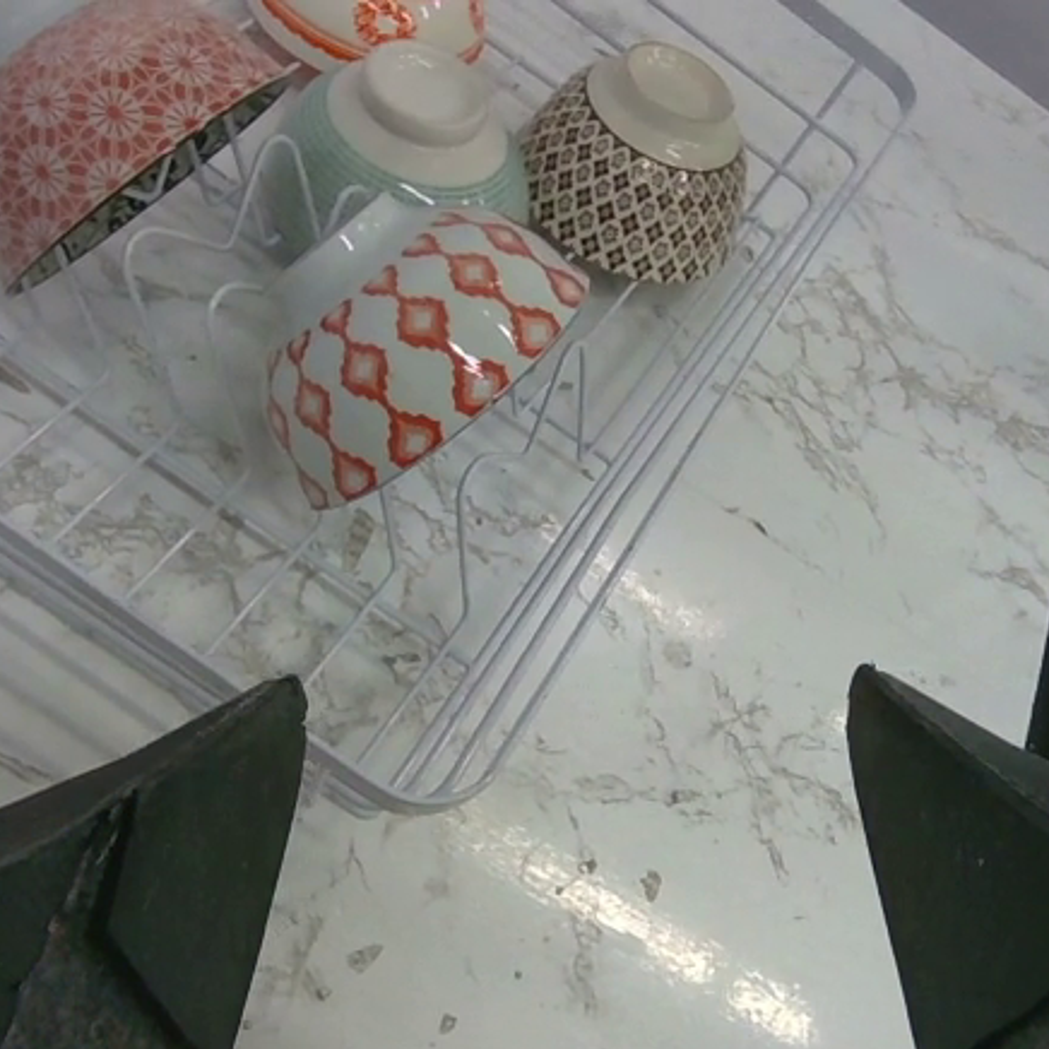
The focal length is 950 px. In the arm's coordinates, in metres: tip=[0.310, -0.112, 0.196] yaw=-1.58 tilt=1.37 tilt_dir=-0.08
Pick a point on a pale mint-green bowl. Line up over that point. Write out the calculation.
Pale mint-green bowl: pixel (386, 90)
Spot straight below the gripper: (402, 889)
Offset right in the picture ~ -0.040 m
Offset up in the picture ~ 0.270 m
Picture right, in the arm's axes = (cos(yaw), sin(yaw)) = (cos(-1.58), sin(-1.58)) = (-0.009, -1.000)
Picture up, in the arm's axes = (-sin(yaw), cos(yaw)) = (1.000, -0.009)
Move = offset right * picture right + offset up * picture up = -0.040 * (-0.009, -1.000) + 0.270 * (1.000, -0.009) = (0.270, 0.038) m
New position = tip + move = (0.310, -0.112) + (0.270, 0.038) = (0.580, -0.074) m
Distance to move = sqrt(0.270**2 + 0.038**2) = 0.273 m
Lined up to begin with (within 0.02 m)? 0.273 >= 0.02, so no
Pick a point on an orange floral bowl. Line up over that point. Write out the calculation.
Orange floral bowl: pixel (321, 42)
Spot straight below the gripper: (402, 889)
Offset right in the picture ~ -0.071 m
Offset up in the picture ~ 0.348 m
Picture right, in the arm's axes = (cos(yaw), sin(yaw)) = (cos(-1.58), sin(-1.58)) = (-0.009, -1.000)
Picture up, in the arm's axes = (-sin(yaw), cos(yaw)) = (1.000, -0.009)
Move = offset right * picture right + offset up * picture up = -0.071 * (-0.009, -1.000) + 0.348 * (1.000, -0.009) = (0.349, 0.068) m
New position = tip + move = (0.310, -0.112) + (0.349, 0.068) = (0.659, -0.044) m
Distance to move = sqrt(0.349**2 + 0.068**2) = 0.356 m
Lined up to begin with (within 0.02 m)? 0.356 >= 0.02, so no
